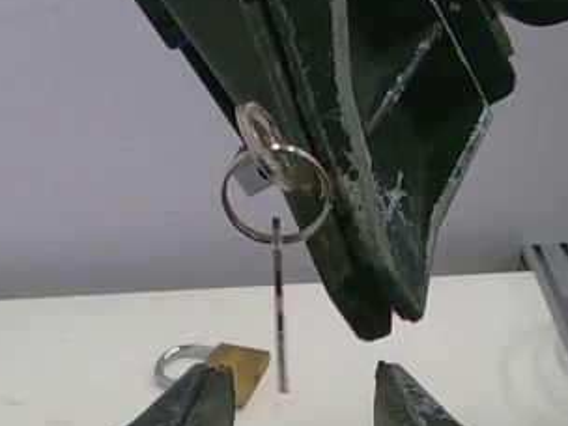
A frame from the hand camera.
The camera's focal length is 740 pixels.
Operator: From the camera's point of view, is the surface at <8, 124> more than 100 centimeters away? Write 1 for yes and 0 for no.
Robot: 0
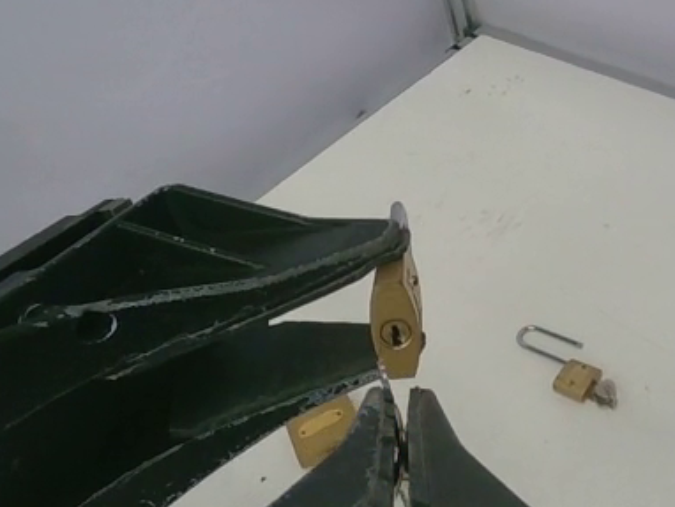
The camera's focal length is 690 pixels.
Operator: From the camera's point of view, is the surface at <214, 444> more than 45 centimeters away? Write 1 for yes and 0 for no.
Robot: 0
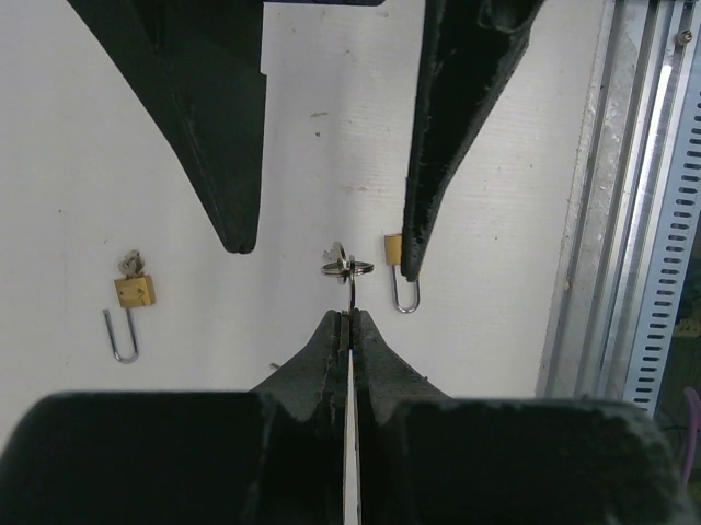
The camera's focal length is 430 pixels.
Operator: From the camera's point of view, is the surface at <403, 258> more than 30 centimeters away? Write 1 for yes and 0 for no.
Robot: 0
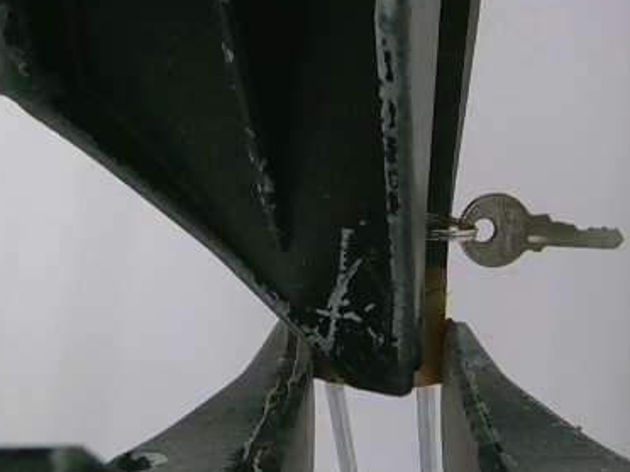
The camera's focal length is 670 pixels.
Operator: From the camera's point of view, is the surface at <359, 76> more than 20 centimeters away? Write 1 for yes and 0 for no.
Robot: 0
